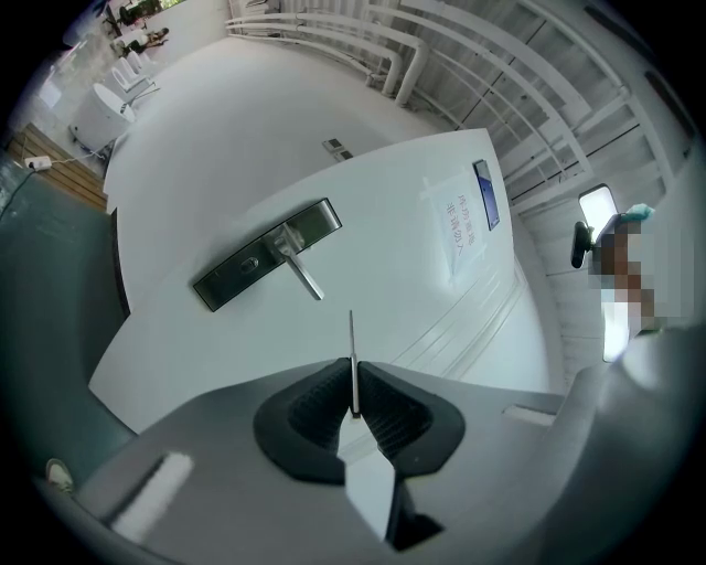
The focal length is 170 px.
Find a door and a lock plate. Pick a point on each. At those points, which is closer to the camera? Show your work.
Door: at (419, 288), depth: about 46.8 cm
Lock plate: at (266, 257), depth: about 29.1 cm
Compare the depths: 29.1 < 46.8
Answer: lock plate
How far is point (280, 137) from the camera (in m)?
0.711
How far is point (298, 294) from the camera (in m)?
0.341
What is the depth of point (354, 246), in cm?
36.6
